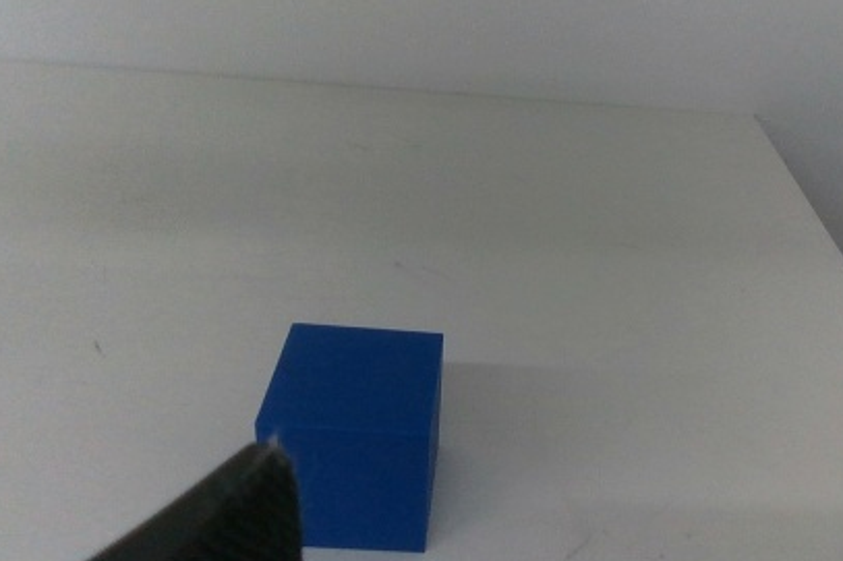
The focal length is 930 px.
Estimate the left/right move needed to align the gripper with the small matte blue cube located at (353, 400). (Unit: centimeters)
6.1 cm to the left

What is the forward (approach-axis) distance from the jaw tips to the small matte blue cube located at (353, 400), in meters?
0.147 m

